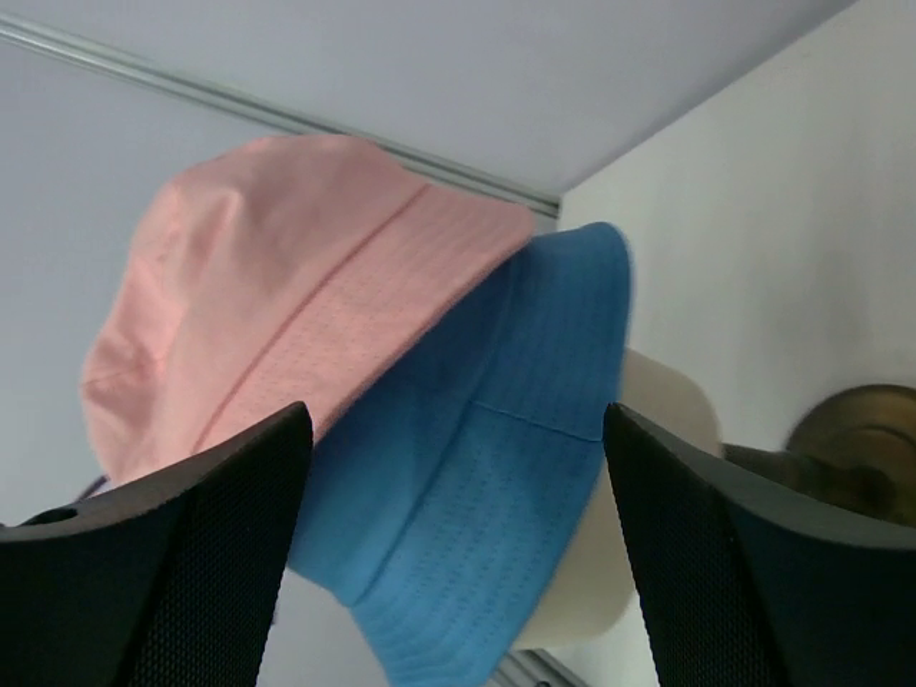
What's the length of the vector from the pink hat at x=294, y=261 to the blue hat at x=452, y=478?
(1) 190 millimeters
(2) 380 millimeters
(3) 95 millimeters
3
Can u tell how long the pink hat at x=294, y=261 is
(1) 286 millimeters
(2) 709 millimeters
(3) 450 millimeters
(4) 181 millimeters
4
